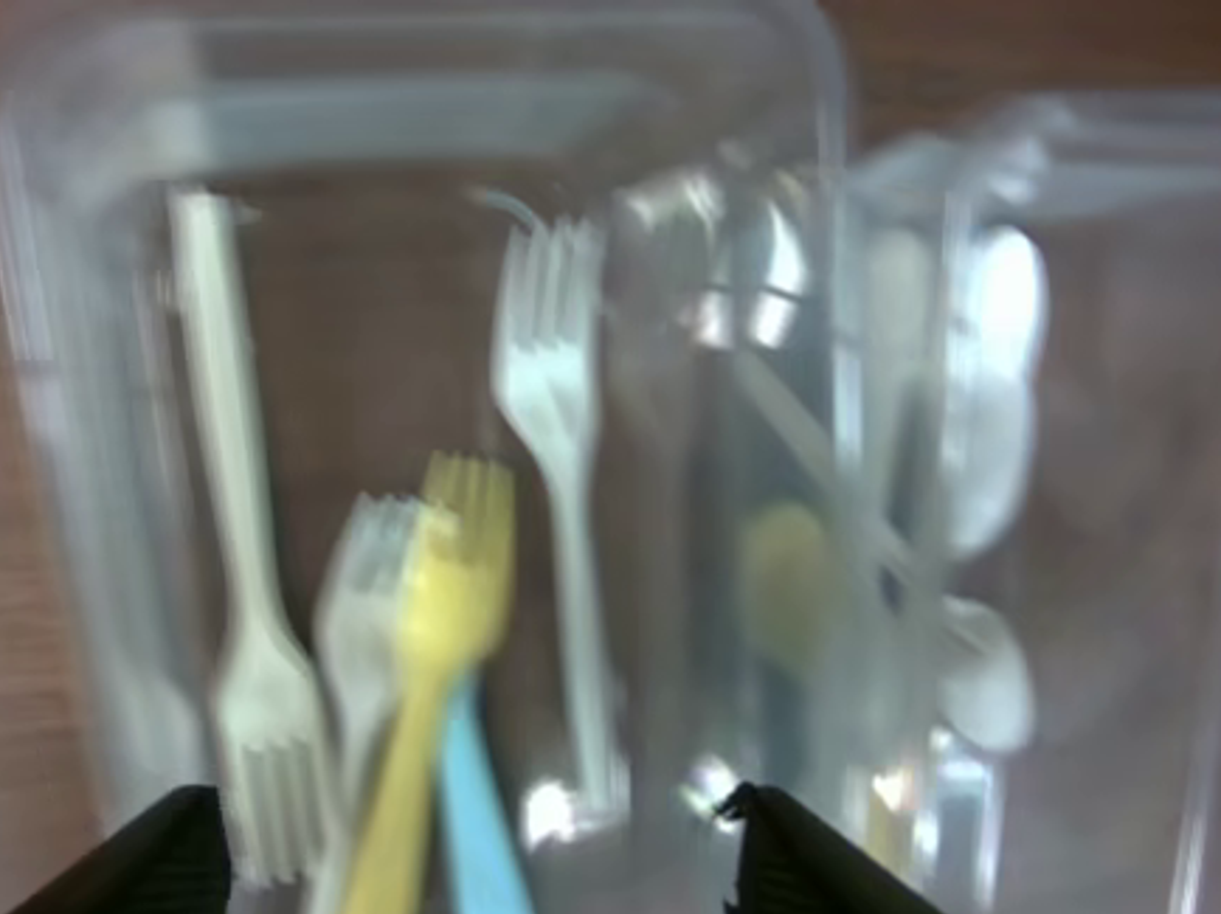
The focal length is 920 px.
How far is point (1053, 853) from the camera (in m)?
0.334
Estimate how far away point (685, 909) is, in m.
0.291
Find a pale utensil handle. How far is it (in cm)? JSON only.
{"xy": [209, 277], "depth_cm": 22.0}
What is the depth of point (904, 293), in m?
0.273
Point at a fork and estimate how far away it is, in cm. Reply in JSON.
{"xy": [271, 712], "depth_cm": 24.2}
